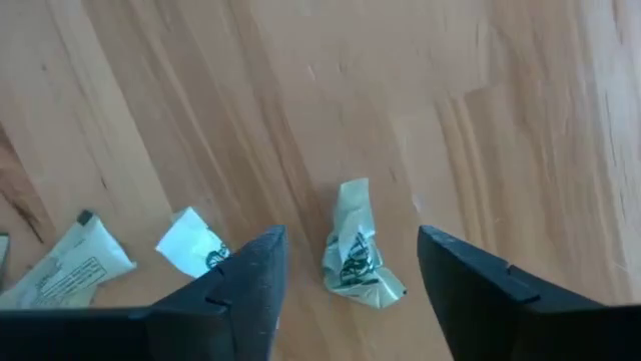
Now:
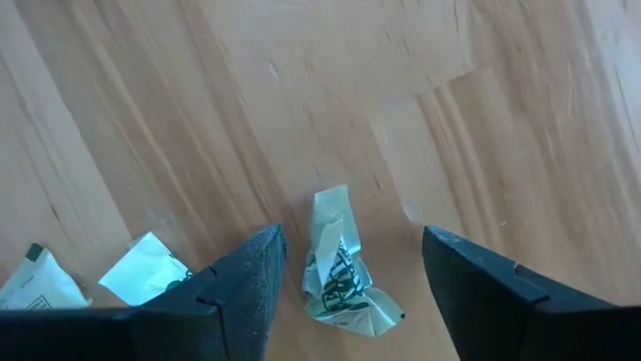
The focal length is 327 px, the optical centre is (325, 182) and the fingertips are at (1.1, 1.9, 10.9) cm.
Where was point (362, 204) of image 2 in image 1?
[379, 195]
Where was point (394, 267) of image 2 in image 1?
[401, 250]
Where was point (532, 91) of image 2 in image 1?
[534, 109]
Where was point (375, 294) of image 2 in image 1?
[383, 273]
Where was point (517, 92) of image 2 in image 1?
[521, 109]
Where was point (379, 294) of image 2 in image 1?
[386, 273]
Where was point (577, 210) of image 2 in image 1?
[559, 212]
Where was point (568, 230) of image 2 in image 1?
[550, 228]
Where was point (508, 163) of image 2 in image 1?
[506, 172]
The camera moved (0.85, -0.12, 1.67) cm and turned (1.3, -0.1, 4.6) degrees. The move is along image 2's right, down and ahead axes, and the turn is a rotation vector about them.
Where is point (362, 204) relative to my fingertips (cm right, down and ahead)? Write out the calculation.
In image 1: (379, 195)
Lens distortion: small
Corrected for the turn = (379, 195) rotated by (-1.3, 0.1, -4.6) degrees = (381, 198)
Parallax in x = 381 - 362 = 19 px
Pixels from centre = 381 - 325 = 56 px
Depth = (focal length × move right - pixels from centre × move ahead) / parallax = (327 × 0.85 - 56 × 1.67) / 19 = (277.95 - 93.52) / 19 = 184.43 / 19 = 9.7 cm
Right of the camera = (x - centre x) × depth / focal length = (362 - 325) × 9.7 / 327 = 1.1 cm
Down from the camera = (y - centre y) × depth / focal length = (204 - 182) × 9.7 / 327 = 0.7 cm
Offset = (right, down, depth) - fingertips = (1.1, 0.7, 9.7) - (1.1, 1.9, 10.9) = (0.0, -1.2, -1.2) cm
Between the fingers? maybe
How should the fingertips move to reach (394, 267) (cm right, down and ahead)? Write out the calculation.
In image 1: (401, 250)
Lens distortion: small
Corrected for the turn = (401, 250) rotated by (-1.3, 0.1, -4.6) degrees = (408, 251)
Parallax in y = 251 - 267 = -16 px
Pixels from centre = 251 - 182 = 69 px
Depth = (focal length × move down - pixels from centre × move ahead) / parallax = (327 × (-0.12) - 69 × 1.67) / (-16) = (-39.24 - 115.23) / (-16) = -154.47 / (-16) = 9.7 cm
Right of the camera = (x - centre x) × depth / focal length = (394 - 325) × 9.7 / 327 = 2.0 cm
Down from the camera = (y - centre y) × depth / focal length = (267 - 182) × 9.7 / 327 = 2.5 cm
Offset = (right, down, depth) - fingertips = (2.0, 2.5, 9.7) - (1.1, 1.9, 10.9) = (0.9, 0.6, -1.2) cm
Between the fingers? yes
